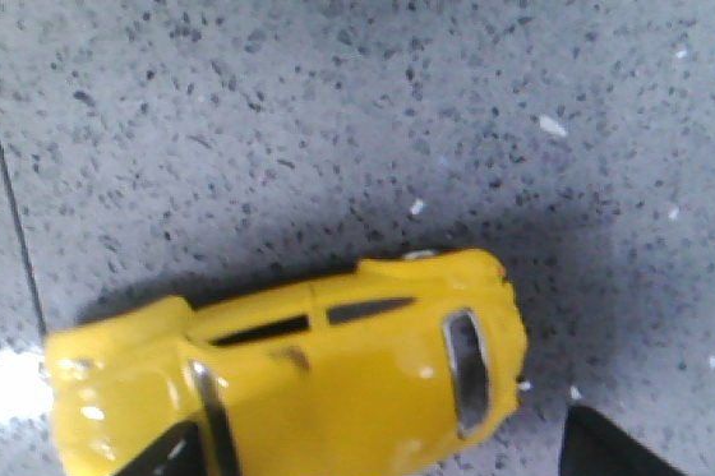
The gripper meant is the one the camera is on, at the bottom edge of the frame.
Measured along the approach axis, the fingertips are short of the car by 5 mm.
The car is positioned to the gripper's left.
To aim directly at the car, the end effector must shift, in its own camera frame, up.
